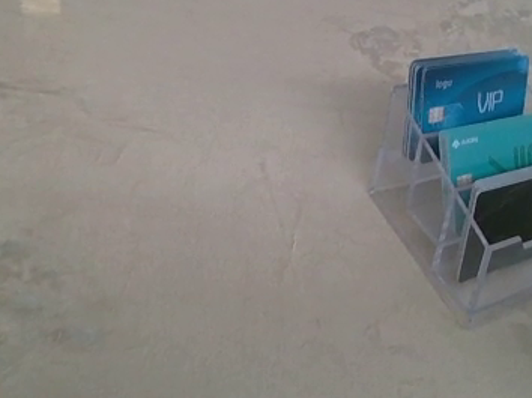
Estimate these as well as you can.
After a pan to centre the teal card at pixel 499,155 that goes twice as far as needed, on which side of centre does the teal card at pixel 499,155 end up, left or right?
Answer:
left
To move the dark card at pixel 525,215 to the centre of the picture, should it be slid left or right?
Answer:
left
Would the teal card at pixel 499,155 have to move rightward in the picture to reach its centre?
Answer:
no
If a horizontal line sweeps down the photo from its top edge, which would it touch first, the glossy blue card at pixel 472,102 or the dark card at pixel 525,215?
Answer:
the glossy blue card
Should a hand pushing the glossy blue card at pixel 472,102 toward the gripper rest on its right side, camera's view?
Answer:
yes
